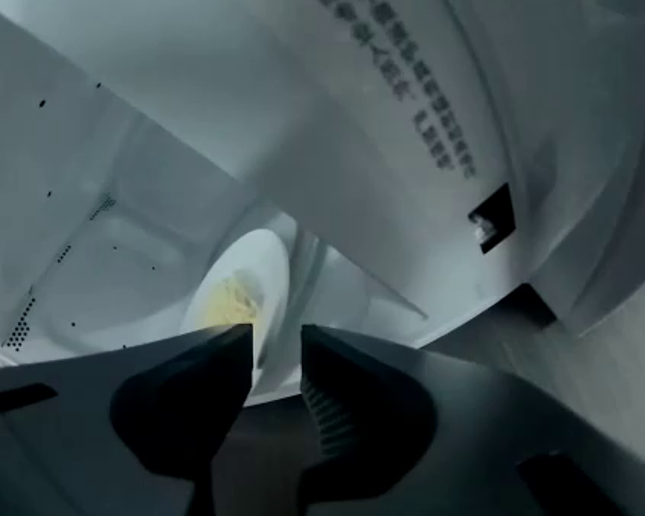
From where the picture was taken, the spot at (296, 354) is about 0.148 metres away.
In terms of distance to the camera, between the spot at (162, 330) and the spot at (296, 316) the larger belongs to the spot at (162, 330).
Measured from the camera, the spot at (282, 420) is 0.174 metres away.
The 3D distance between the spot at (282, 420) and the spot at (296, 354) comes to 0.077 metres.
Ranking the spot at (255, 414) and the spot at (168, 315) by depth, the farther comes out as the spot at (168, 315).
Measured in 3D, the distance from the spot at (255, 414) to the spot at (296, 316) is 0.117 metres.
